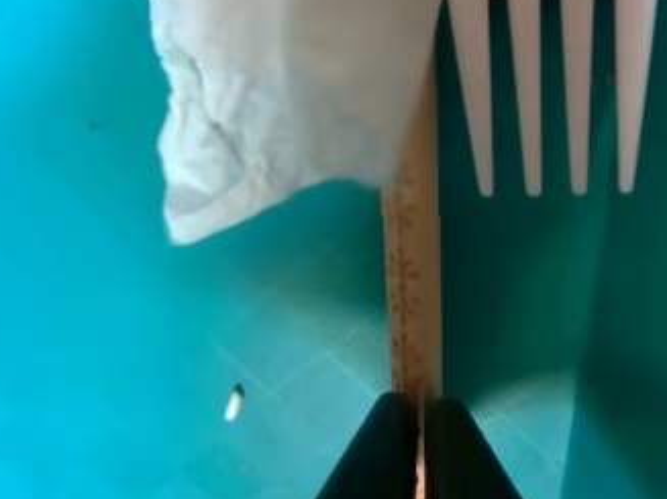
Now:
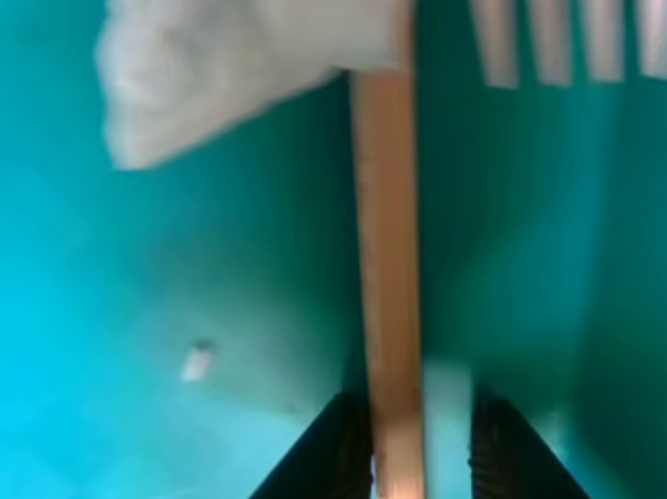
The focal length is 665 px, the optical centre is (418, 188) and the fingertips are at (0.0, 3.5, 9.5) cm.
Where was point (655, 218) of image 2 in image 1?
[646, 305]
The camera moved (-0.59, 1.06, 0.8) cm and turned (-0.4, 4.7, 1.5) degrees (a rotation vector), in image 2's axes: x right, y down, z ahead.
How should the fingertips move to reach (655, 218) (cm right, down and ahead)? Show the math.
Match in image 1: (646, 305)
Lens distortion: small
With the camera's turn undone = (646, 305) rotated by (0.4, -4.7, -1.5) degrees = (589, 292)
Parallax in y = 292 − 218 = 74 px
Pixels from centre = 292 − 188 = 104 px
Depth = (focal length × move down − pixels from centre × move ahead) / parallax = (665 × 1.06 − 104 × 0.8) / 74 = (704.9 − 83.2) / 74 = 621.7 / 74 = 8.4 cm
Right of the camera = (x − centre x) × depth / focal length = (655 − 418) × 8.4 / 665 = 3.0 cm
Down from the camera = (y − centre y) × depth / focal length = (218 − 188) × 8.4 / 665 = 0.4 cm
From the fingertips = (right, down, depth) − fingertips = (3.0, 0.4, 8.4) − (0.0, 3.5, 9.5) = (3.0, -3.1, -1.1) cm
Between the fingers? no
